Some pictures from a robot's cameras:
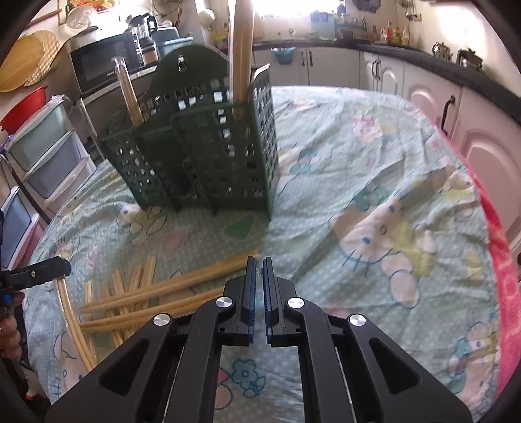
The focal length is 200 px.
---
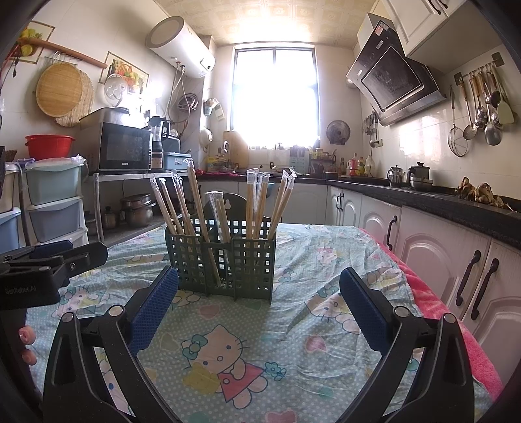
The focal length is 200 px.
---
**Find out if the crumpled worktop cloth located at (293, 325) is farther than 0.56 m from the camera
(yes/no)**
no

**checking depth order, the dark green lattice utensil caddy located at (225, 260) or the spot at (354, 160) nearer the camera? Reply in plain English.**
The dark green lattice utensil caddy located at (225, 260) is closer to the camera.

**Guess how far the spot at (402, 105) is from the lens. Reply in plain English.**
1.003 m from the camera.

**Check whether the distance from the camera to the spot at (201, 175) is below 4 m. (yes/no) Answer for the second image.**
yes

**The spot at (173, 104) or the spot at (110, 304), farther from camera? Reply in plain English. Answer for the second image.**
Looks like the spot at (173, 104).

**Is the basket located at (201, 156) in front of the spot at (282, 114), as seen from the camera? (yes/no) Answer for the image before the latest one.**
yes

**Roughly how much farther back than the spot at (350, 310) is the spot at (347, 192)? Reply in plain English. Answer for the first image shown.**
It's 0.072 m farther away.

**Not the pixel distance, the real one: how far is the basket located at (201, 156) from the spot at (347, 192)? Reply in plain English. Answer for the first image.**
roughly 0.142 m

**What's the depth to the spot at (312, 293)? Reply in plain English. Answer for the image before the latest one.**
Approximately 0.129 m.

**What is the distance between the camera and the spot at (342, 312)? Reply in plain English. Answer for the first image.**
Somewhere near 0.116 m.

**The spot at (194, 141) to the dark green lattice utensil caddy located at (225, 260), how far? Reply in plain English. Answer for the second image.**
It's about 2.078 m.

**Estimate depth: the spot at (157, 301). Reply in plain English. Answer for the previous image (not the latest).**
Somewhere near 0.139 m.

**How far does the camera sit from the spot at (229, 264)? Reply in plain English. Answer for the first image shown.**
Its depth is about 0.152 m.

